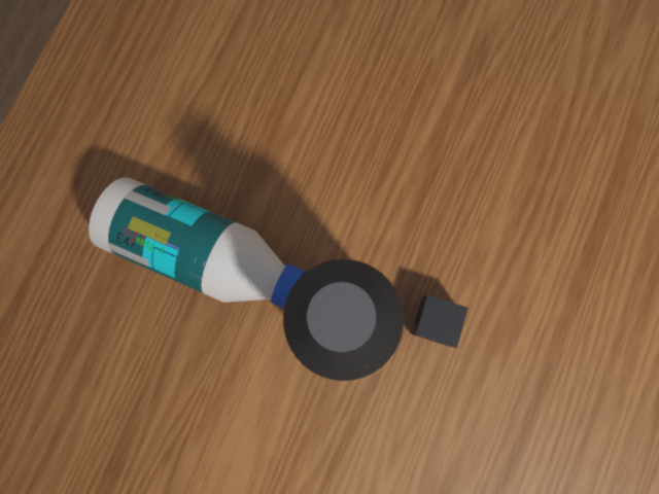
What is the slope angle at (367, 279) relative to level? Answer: 59 deg
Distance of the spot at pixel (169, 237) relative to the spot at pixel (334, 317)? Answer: 162 mm
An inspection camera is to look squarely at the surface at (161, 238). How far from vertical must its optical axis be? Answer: 9 deg
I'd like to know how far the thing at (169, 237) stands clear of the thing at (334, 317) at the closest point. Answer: 7 mm
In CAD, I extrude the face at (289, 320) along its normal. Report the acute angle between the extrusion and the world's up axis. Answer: 59 deg
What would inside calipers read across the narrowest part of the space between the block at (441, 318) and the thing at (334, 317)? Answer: 17 mm
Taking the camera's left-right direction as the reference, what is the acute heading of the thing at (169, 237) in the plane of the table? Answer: 23 deg
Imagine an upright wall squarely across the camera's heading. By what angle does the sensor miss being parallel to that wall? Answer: 80 deg
